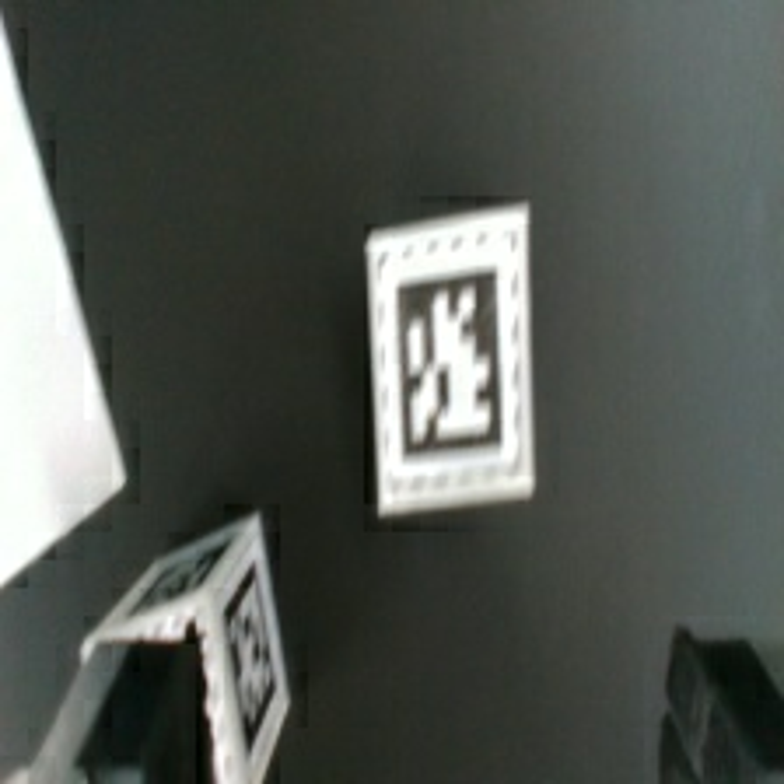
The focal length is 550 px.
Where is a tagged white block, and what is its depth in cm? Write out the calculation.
Position in the image: (449, 306)
Endpoints: (377, 361), (531, 356)
Size in the image = √((531 - 377)² + (361 - 356)²) = 154 px
True size ≈ 3.0 cm
Depth = focal length × true size / size in the image = 550 × 3.0 / 154 = 10.7 cm
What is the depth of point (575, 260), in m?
0.134
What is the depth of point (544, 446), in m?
0.138
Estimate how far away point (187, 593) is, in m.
0.122
